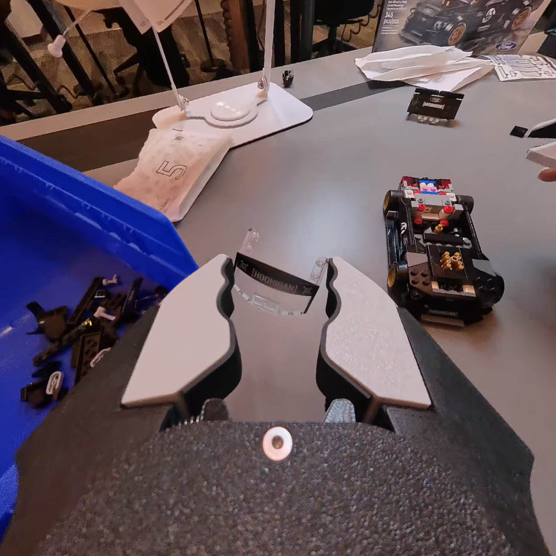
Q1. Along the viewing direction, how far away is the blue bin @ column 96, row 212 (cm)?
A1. 18.2 cm

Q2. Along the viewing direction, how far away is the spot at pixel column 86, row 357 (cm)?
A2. 19.2 cm

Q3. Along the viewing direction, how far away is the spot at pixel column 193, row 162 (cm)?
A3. 32.0 cm

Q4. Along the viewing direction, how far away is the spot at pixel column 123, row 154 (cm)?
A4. 35.2 cm

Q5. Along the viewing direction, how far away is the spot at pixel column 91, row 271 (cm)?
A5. 24.3 cm

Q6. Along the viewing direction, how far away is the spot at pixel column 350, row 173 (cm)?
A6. 30.4 cm

